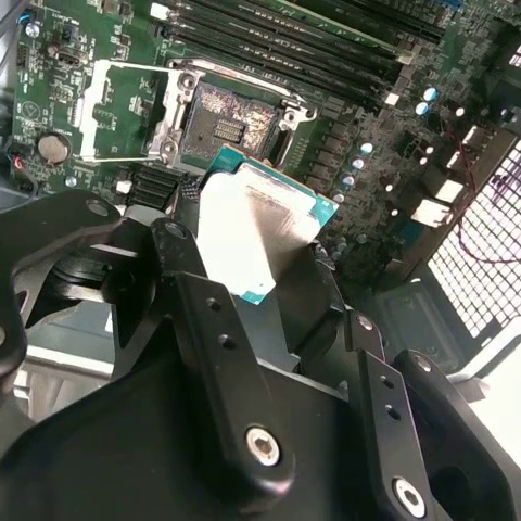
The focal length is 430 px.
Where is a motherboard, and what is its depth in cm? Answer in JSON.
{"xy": [356, 97], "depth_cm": 27.8}
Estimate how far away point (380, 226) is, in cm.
33.6
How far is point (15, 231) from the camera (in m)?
0.08
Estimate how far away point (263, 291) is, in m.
0.15
